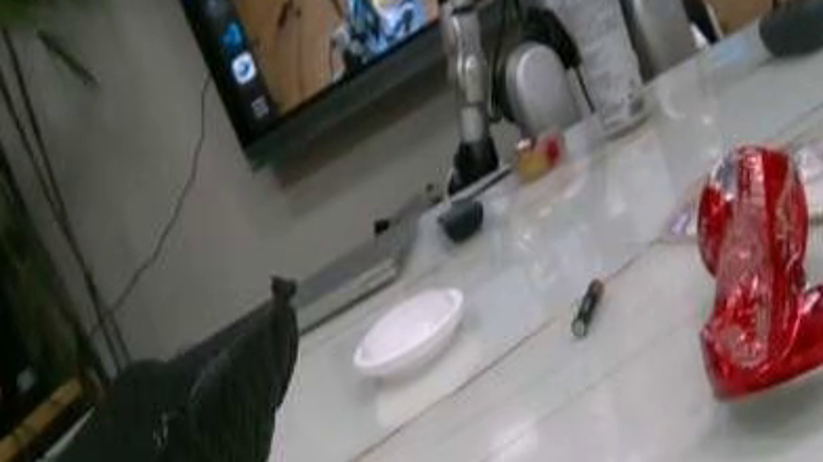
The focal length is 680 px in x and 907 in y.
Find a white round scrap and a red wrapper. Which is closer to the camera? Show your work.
White round scrap: at (408, 330), depth: about 55.2 cm
Red wrapper: at (763, 271), depth: about 29.5 cm
Depths: 29.5 < 55.2
Answer: red wrapper
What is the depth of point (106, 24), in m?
2.406
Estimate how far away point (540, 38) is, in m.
1.066
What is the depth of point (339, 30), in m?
2.352
